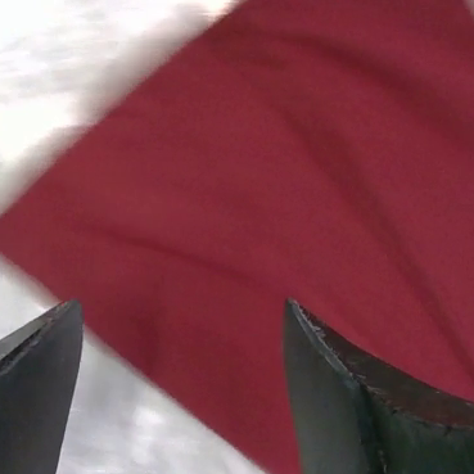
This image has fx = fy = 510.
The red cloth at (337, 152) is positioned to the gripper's right.
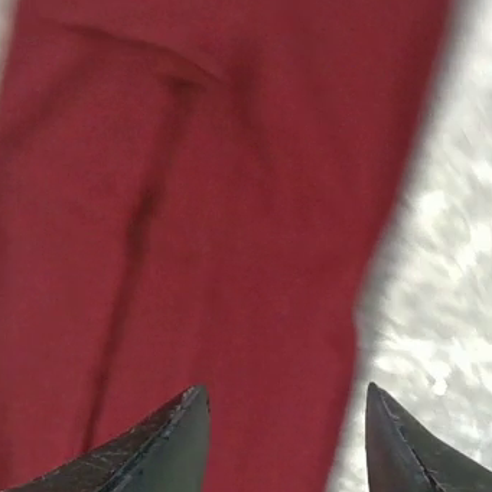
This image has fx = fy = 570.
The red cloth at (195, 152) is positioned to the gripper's left.
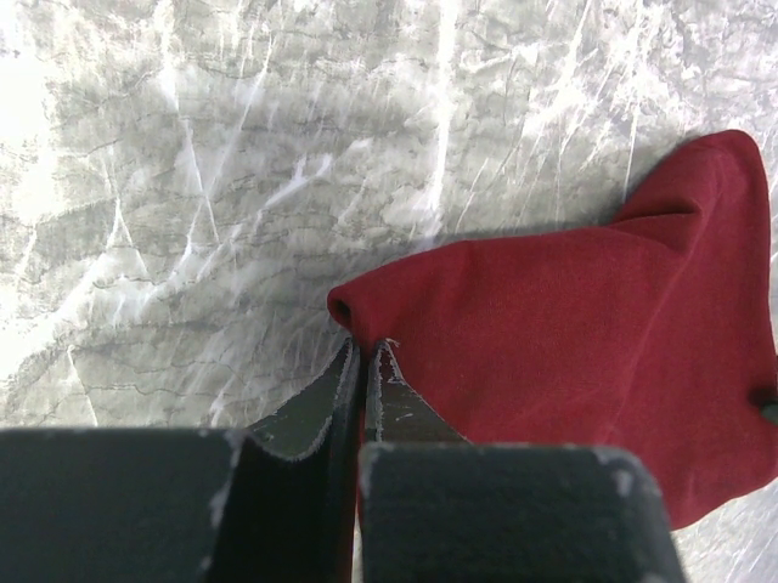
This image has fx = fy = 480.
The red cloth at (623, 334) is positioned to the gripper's right.
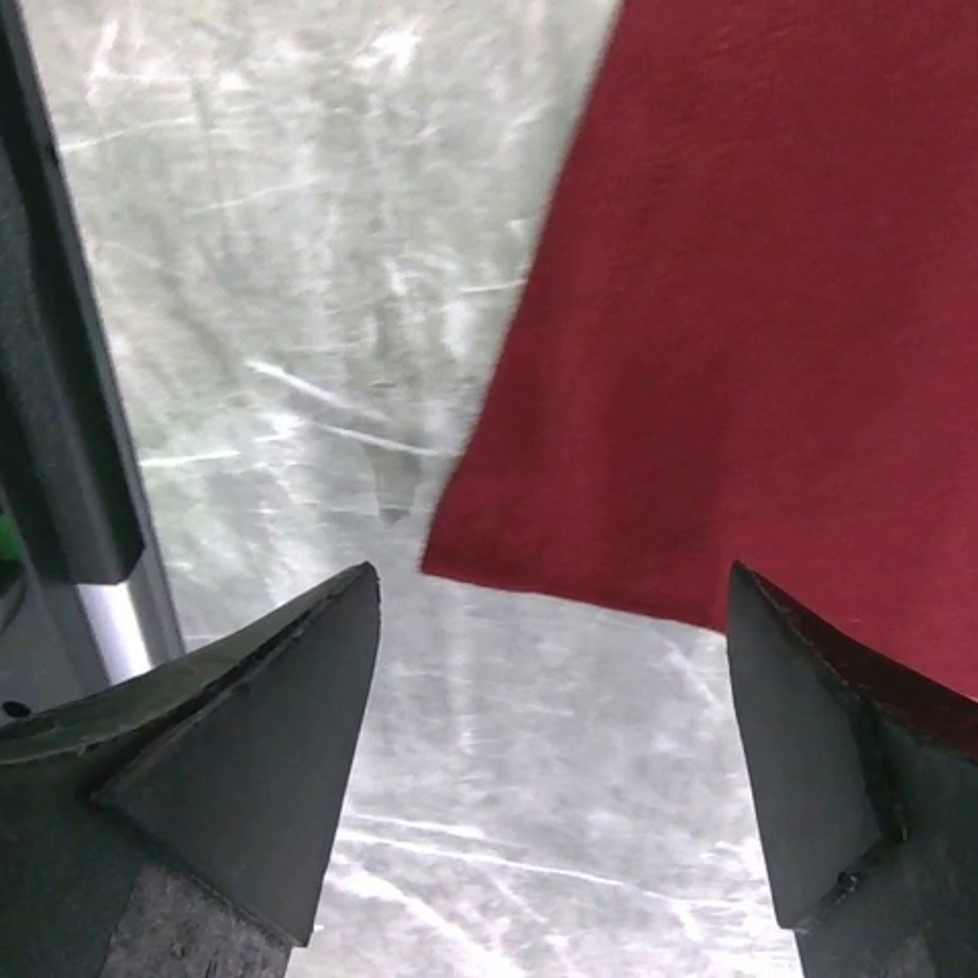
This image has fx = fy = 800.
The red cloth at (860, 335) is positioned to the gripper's right.
